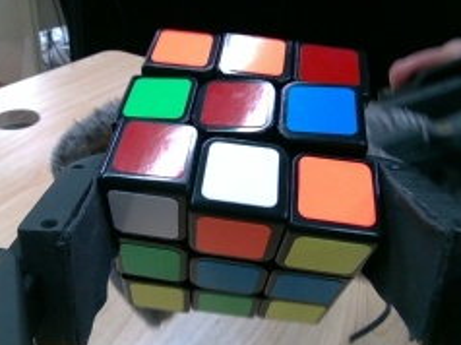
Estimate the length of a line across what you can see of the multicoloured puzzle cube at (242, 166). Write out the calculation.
Real size ≈ 8.4 cm
Opposite edges: (230, 315), (254, 35)
Size in the image = sqrt((254 - 230)^2 + (315 - 35)^2) = 281 px
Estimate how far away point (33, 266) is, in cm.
7.4
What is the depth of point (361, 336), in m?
0.24
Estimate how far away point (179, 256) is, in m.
0.10
